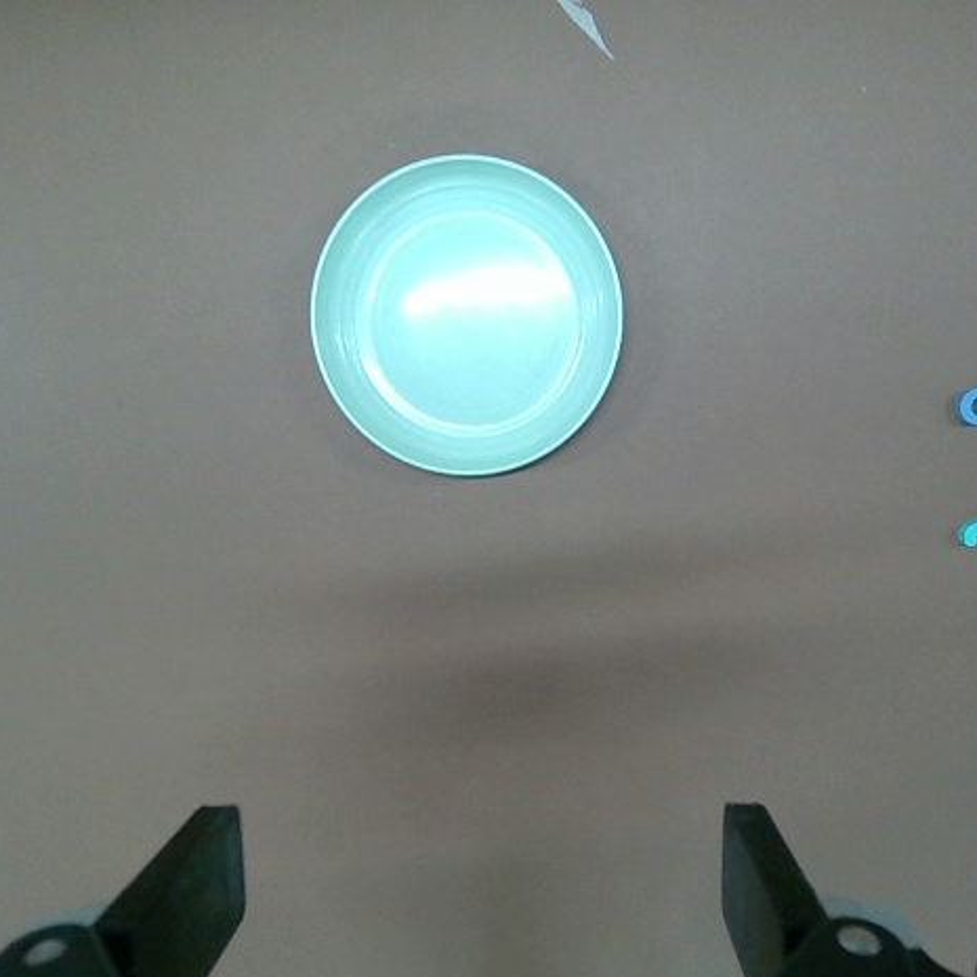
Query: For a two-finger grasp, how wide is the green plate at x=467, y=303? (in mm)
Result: Roughly 196 mm
